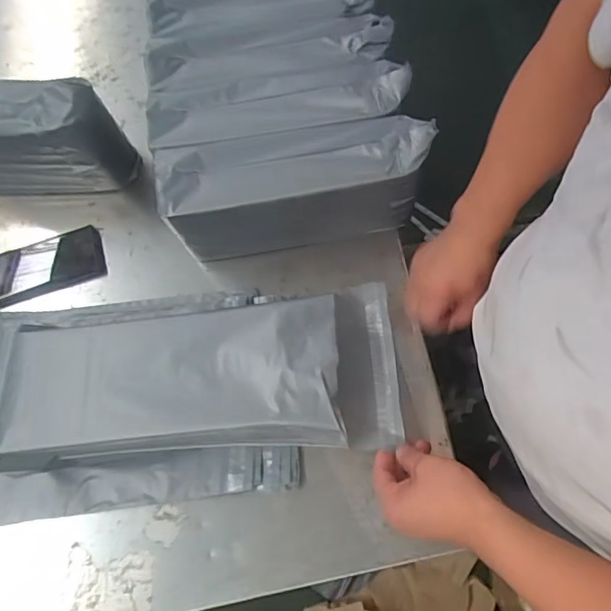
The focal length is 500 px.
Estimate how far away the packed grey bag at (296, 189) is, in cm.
63.9
